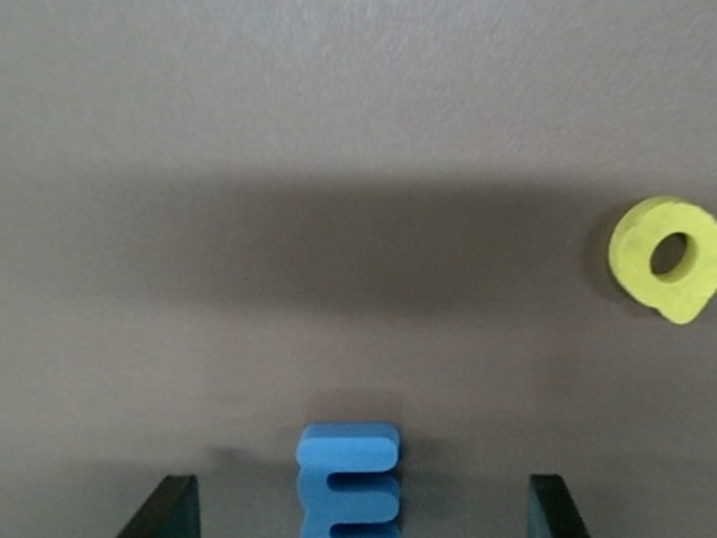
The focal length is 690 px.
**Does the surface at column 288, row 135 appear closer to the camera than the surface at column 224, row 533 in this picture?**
Yes.

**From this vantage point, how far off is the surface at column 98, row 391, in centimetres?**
About 17.1 centimeters.

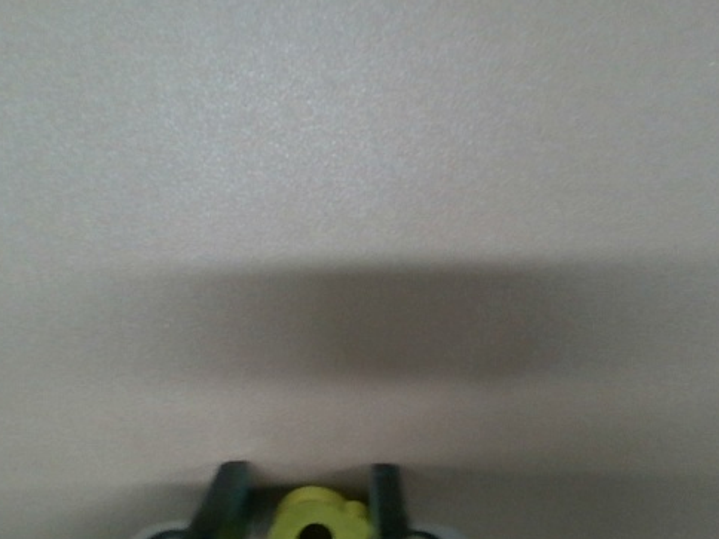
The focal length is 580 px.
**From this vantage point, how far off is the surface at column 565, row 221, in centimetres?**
About 15.0 centimeters.

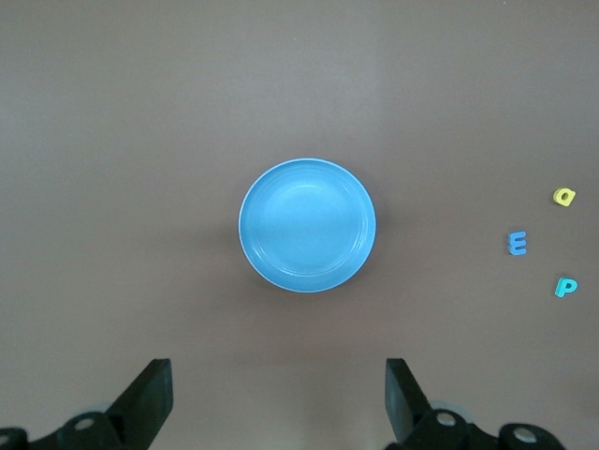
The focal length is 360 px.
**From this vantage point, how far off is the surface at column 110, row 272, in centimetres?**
About 55.9 centimeters.

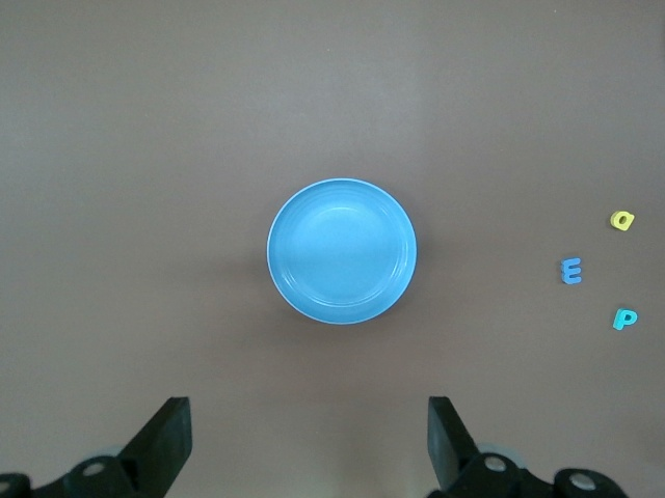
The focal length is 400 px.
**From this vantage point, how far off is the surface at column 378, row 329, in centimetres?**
About 58.0 centimeters.

